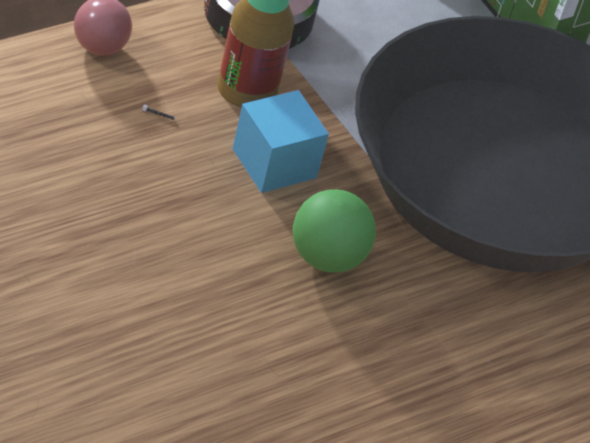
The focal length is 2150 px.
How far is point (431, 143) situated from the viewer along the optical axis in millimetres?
1576

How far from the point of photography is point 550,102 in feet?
5.346

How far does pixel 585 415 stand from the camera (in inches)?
56.45

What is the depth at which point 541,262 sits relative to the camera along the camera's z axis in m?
1.483

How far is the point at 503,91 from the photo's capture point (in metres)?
1.629

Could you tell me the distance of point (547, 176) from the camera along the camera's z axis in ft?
5.167

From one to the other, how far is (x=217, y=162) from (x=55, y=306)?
183 millimetres

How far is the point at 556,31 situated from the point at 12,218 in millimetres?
446

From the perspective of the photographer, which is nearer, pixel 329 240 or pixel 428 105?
pixel 329 240

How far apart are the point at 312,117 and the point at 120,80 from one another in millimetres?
153

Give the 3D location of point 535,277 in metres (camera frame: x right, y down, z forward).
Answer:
(0.169, 0.039, 1.510)

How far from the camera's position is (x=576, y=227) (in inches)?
60.82

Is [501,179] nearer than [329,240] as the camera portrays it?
No

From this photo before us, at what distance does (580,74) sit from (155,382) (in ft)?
1.451

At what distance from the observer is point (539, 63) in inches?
64.17

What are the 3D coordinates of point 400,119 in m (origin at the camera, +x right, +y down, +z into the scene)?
(0.078, -0.076, 1.588)
